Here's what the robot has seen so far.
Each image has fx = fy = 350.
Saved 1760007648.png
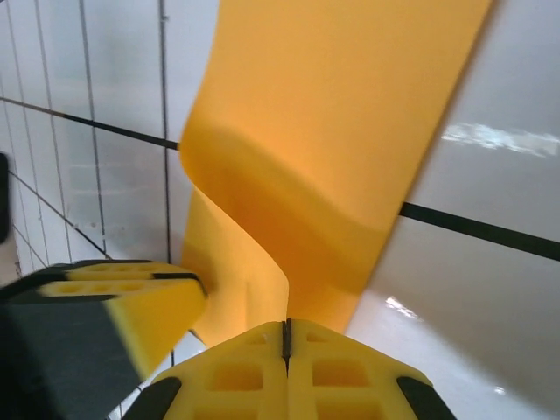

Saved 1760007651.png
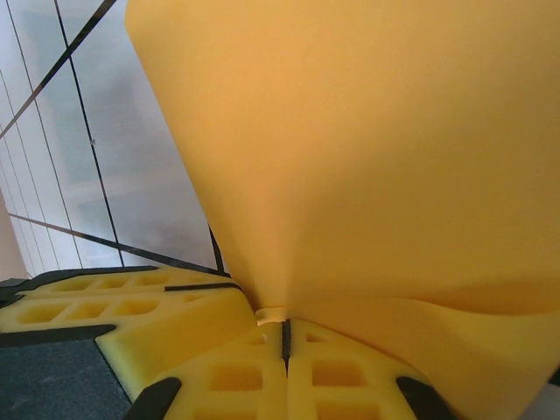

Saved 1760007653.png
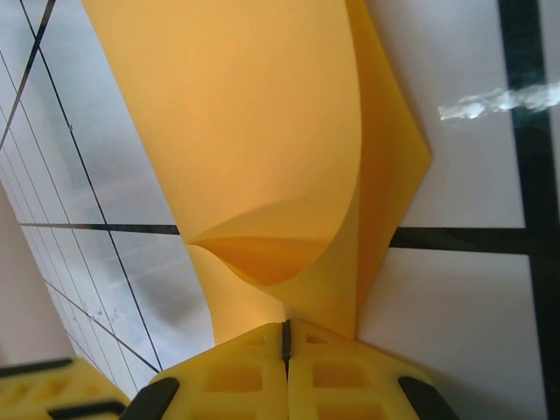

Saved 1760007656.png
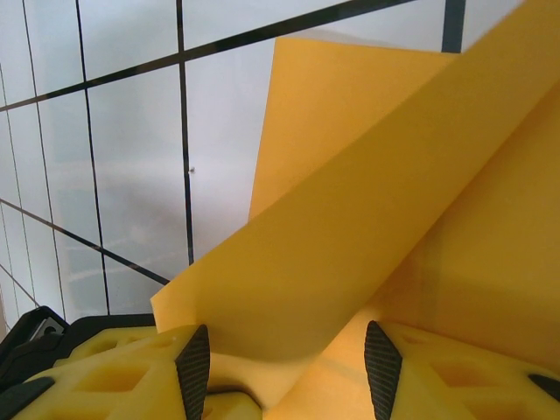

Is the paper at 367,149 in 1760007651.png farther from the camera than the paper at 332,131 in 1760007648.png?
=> No
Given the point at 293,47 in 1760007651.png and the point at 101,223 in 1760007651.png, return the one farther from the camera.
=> point at 101,223 in 1760007651.png
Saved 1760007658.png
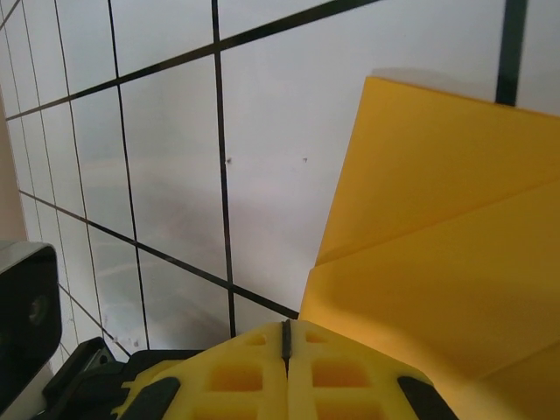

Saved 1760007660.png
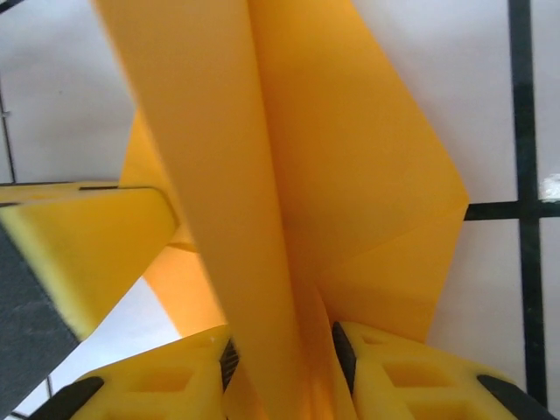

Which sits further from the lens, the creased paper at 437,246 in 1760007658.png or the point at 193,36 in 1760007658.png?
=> point at 193,36 in 1760007658.png
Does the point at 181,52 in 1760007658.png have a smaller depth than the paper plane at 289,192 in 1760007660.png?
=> No
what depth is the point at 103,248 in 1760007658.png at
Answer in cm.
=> 27.3
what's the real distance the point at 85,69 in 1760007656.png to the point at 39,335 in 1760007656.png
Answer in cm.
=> 14.4
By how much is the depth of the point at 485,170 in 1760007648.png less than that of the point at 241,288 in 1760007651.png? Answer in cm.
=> 2.4
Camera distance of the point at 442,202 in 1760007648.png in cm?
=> 8.6
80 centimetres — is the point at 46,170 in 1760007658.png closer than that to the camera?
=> Yes
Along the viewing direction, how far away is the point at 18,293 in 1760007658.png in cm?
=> 10.8
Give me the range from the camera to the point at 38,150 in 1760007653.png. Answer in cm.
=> 26.0
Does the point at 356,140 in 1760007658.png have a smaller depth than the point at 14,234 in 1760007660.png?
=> No
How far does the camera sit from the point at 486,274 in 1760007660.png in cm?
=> 8.0
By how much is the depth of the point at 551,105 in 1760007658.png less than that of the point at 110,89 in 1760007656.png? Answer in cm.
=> 11.2
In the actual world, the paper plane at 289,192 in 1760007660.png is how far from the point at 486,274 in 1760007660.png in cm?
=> 5.2
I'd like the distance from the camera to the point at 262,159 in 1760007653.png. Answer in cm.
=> 8.0
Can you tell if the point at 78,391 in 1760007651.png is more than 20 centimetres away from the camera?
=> No
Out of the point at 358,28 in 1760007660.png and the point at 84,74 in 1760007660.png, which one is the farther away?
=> point at 84,74 in 1760007660.png
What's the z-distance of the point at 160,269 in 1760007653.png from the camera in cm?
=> 15.6
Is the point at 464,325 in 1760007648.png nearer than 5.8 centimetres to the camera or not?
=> No
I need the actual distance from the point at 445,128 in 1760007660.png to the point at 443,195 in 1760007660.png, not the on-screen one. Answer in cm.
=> 1.6
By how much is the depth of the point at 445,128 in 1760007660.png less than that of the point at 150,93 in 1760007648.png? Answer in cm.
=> 9.6
